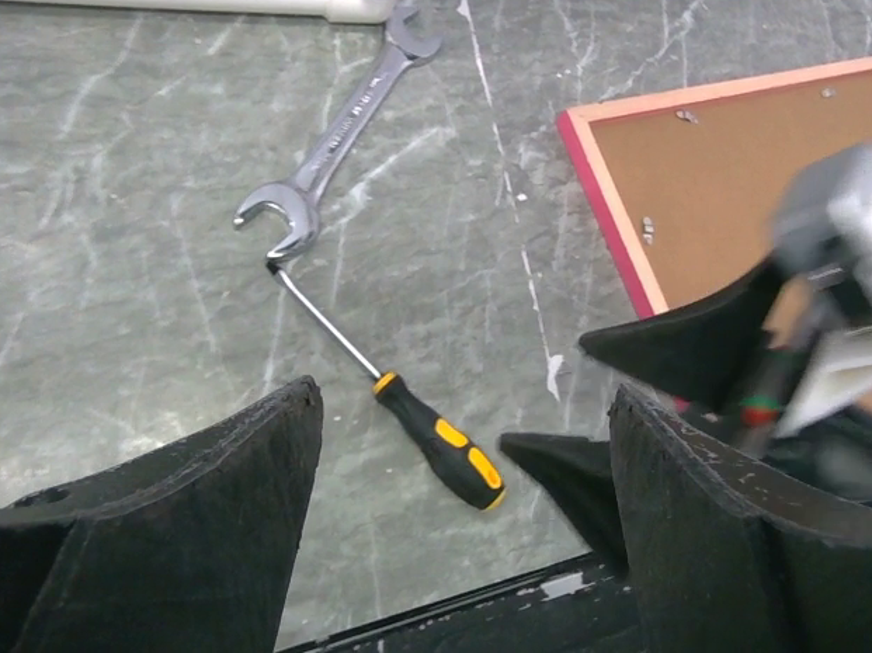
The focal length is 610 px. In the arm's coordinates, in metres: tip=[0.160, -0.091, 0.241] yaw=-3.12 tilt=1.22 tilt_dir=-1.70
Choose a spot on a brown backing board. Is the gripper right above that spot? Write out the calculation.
Brown backing board: pixel (692, 172)
Where the gripper would land: (325, 457)
Error right in the image ≈ 0.280 m
Error up in the image ≈ 0.250 m
Image right, in the arm's axes = (cos(yaw), sin(yaw)) = (cos(-3.12), sin(-3.12)) = (-1.000, -0.022)
Image up, in the arm's axes = (-sin(yaw), cos(yaw)) = (0.022, -1.000)
Move = error right × image right + error up × image up = 0.280 × (-1.000, -0.022) + 0.250 × (0.022, -1.000) = (-0.275, -0.256) m
Goal = tip + move = (0.160, -0.091) + (-0.275, -0.256) = (-0.115, -0.347) m
Distance to move = √((-0.275)² + (-0.256)²) = 0.376 m
Lined up (within 0.02 m)? 0.376 ≥ 0.02, so no
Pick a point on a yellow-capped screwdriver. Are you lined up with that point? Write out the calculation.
Yellow-capped screwdriver: pixel (457, 459)
Where the gripper would land: (325, 457)
Error right in the image ≈ 0.071 m
Error up in the image ≈ 0.000 m
Image right, in the arm's axes = (cos(yaw), sin(yaw)) = (cos(-3.12), sin(-3.12)) = (-1.000, -0.022)
Image up, in the arm's axes = (-sin(yaw), cos(yaw)) = (0.022, -1.000)
Move = error right × image right + error up × image up = 0.071 × (-1.000, -0.022) + 0.000 × (0.022, -1.000) = (-0.071, -0.002) m
Goal = tip + move = (0.160, -0.091) + (-0.071, -0.002) = (0.089, -0.093) m
Distance to move = √((-0.071)² + (-0.002)²) = 0.071 m
Lined up (within 0.02 m)? 0.071 ≥ 0.02, so no
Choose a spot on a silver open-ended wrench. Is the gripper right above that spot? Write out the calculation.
Silver open-ended wrench: pixel (292, 195)
Where the gripper would land: (325, 457)
Error right in the image ≈ -0.038 m
Error up in the image ≈ 0.159 m
Image right, in the arm's axes = (cos(yaw), sin(yaw)) = (cos(-3.12), sin(-3.12)) = (-1.000, -0.022)
Image up, in the arm's axes = (-sin(yaw), cos(yaw)) = (0.022, -1.000)
Move = error right × image right + error up × image up = -0.038 × (-1.000, -0.022) + 0.159 × (0.022, -1.000) = (0.041, -0.158) m
Goal = tip + move = (0.160, -0.091) + (0.041, -0.158) = (0.201, -0.249) m
Distance to move = √(0.041² + (-0.158)²) = 0.163 m
Lined up (within 0.02 m)? 0.163 ≥ 0.02, so no
